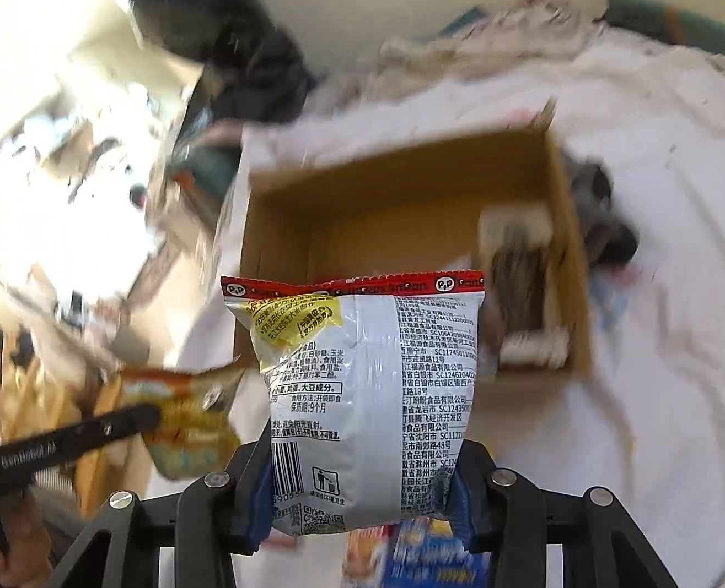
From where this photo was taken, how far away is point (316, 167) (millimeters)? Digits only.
289
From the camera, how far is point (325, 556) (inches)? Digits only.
8.5
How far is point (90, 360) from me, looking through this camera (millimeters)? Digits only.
1139
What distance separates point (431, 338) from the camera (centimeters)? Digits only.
9.4
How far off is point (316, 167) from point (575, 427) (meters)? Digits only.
0.306
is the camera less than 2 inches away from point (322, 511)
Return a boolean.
False
